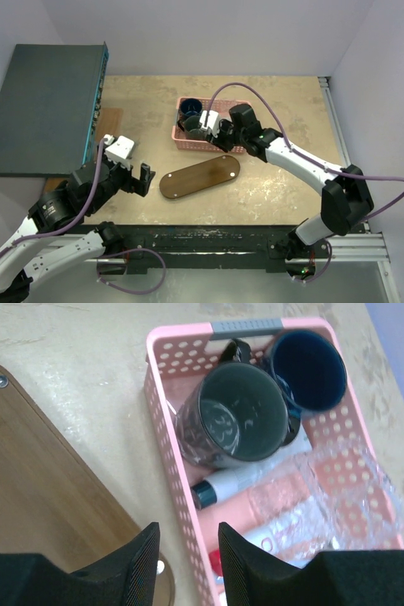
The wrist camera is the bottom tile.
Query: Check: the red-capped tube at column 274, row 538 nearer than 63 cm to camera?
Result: yes
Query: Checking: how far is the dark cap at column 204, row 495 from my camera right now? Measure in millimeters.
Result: ~275 mm
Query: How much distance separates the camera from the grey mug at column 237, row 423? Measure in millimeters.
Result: ~302 mm
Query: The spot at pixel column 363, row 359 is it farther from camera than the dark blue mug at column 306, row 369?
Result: yes
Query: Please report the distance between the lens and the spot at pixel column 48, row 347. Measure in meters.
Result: ~0.277 m
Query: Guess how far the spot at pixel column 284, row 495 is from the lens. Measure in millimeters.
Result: ~334 mm
